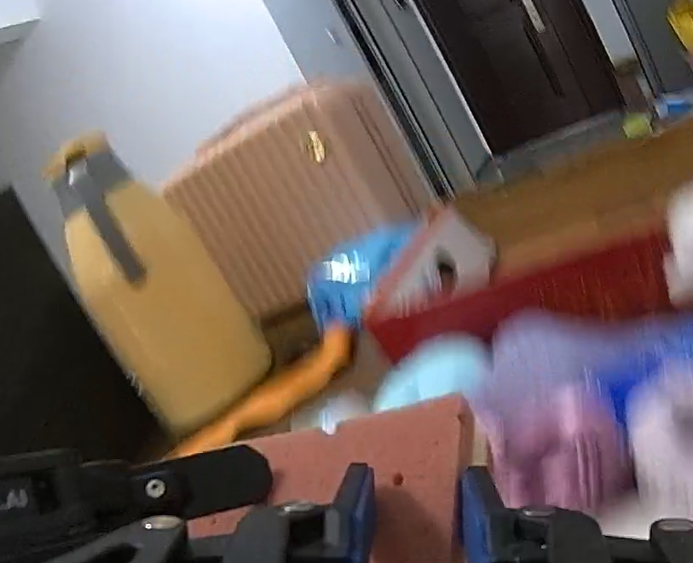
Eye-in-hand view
(1) Where in the image can you see the yellow jug?
Solution: 151,297
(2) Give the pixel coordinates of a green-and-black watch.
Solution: I can't find the green-and-black watch in this picture.
(3) Can you tell how far the spot at pixel 387,146 is from the camera? Answer in a sentence.
Solution: Relative to the camera, the spot at pixel 387,146 sits at a depth of 0.75 m.
